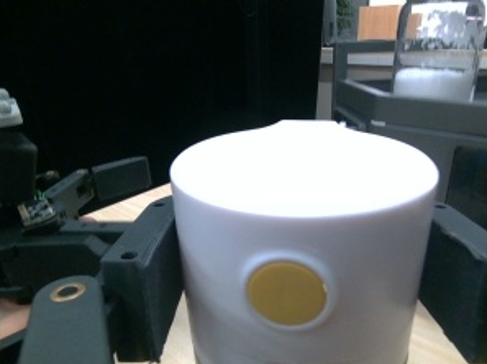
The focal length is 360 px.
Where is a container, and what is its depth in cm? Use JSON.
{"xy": [302, 271], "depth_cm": 6.5}
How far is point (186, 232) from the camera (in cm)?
7.5
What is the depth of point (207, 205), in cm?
6.7
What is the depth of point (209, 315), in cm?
7.8
